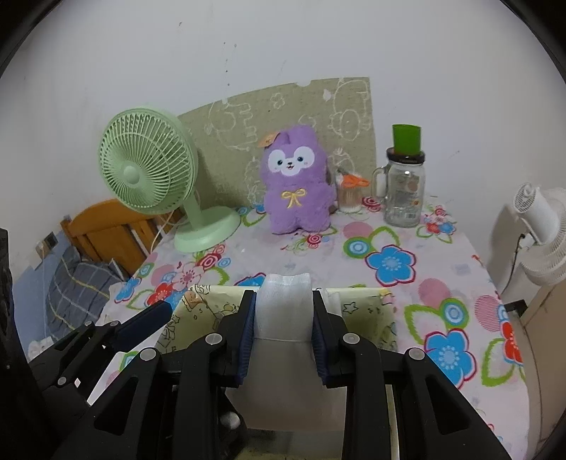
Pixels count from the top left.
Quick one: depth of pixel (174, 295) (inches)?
Measured from the camera, pixel (174, 295) is 13.5 in away.
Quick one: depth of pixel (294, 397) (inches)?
Measured from the camera, pixel (294, 397) is 3.4 in away.
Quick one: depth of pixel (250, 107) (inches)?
Measured from the camera, pixel (250, 107) is 16.2 in away.
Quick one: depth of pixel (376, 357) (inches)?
Measured from the camera, pixel (376, 357) is 2.6 in away.
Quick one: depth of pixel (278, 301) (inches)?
Measured from the camera, pixel (278, 301) is 4.0 in away.
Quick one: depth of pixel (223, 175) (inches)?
Measured from the camera, pixel (223, 175) is 20.7 in away.
